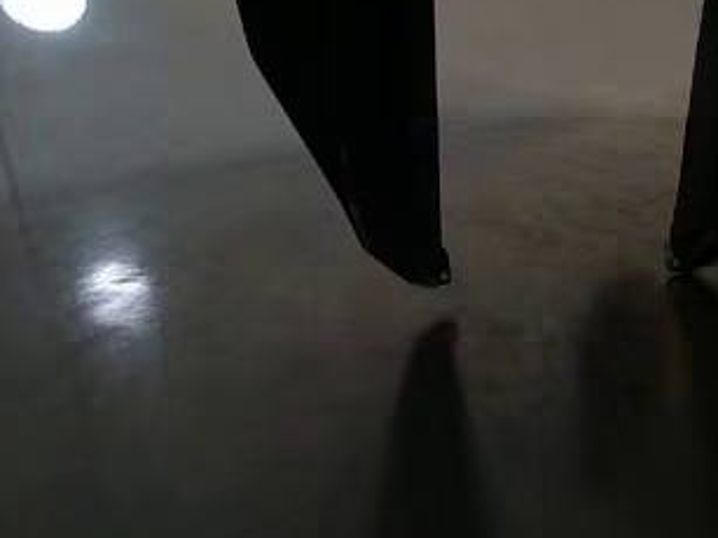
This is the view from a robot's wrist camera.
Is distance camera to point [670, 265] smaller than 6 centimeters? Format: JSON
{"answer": false}
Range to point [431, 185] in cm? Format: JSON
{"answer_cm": 9.3}
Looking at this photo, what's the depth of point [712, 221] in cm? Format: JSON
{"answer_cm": 9.6}
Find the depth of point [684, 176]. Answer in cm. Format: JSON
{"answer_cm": 10.0}
